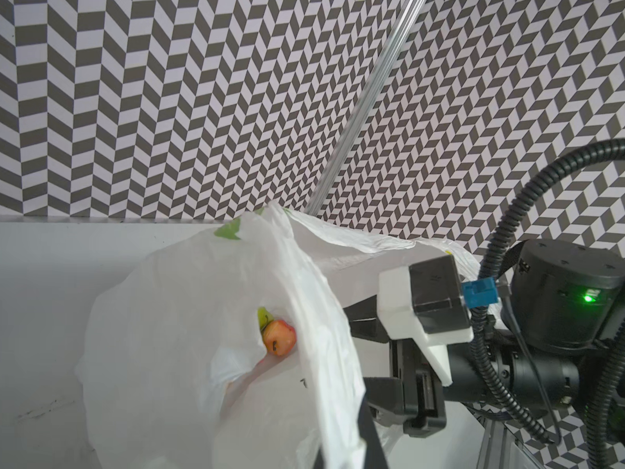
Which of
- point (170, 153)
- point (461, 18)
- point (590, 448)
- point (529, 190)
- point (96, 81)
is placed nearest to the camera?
point (529, 190)

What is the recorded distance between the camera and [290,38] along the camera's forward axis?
545 mm

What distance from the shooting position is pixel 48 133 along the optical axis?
42.3cm

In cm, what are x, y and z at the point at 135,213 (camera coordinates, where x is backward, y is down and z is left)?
(-55.6, -3.2, 33.6)

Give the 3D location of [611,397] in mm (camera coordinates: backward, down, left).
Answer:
(-162, 113, -224)

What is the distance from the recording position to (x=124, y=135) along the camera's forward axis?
18.74 inches

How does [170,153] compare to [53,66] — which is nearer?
[53,66]

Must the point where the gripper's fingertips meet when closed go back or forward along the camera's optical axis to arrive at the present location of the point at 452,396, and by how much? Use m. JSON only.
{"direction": "forward", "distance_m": 0.099}

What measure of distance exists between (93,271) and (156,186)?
19.2cm

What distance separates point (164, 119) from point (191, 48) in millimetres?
115

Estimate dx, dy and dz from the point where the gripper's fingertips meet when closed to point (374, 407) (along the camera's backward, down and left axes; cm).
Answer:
(-8.5, 5.7, -3.4)

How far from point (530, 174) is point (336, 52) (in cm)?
48.9

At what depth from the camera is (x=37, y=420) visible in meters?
0.270

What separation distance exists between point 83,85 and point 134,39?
0.092 meters

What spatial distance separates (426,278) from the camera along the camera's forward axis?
148 millimetres

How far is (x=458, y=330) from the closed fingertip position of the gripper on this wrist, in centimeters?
9.1

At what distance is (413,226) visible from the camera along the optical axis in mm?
676

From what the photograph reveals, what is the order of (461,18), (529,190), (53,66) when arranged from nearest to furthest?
(529,190) < (53,66) < (461,18)

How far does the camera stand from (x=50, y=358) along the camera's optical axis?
313 millimetres

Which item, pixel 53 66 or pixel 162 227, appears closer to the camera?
pixel 53 66

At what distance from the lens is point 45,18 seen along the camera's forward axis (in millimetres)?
369

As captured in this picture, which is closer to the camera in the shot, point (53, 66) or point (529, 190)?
point (529, 190)

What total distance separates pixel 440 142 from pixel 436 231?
0.203 meters

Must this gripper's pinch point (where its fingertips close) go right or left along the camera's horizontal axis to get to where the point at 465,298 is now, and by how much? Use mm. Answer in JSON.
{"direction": "right", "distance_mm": 76}

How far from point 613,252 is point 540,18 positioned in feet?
1.471

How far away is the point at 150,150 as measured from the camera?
51.1 centimetres

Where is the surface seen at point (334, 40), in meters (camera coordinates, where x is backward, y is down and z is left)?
(-0.602, -0.392, -0.055)
